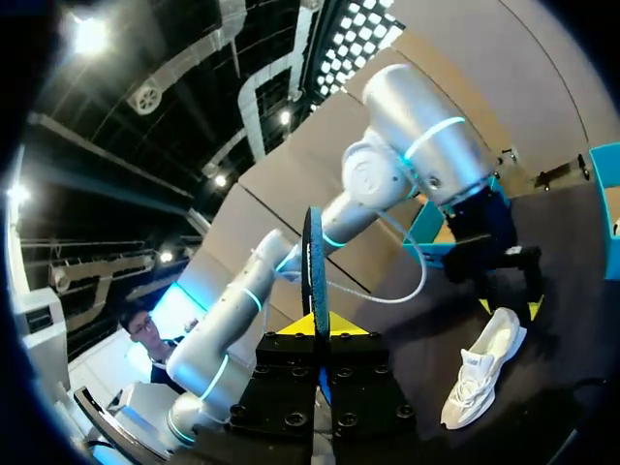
[request] Let me know the depth of pixel x=412, y=399. (in meters) Tell me briefly.
[reply] The camera is 0.4 m from pixel x=412, y=399.
[request] Which lies at the greater depth: pixel x=178, y=109 or pixel x=210, y=110? Tell me briefly.
[reply] My answer is pixel x=210, y=110.
[request] Camera distance of pixel x=237, y=137, in meters? Tell me briefly.
[reply] That's 4.9 m.
[request] Estimate the distance between the camera and pixel x=274, y=103. (in meters) Tell me briefly.
[reply] Somewhere near 5.0 m.
[request] distance pixel x=357, y=163 and pixel x=178, y=109
(in meters) Tell me briefly.
[reply] 4.7 m
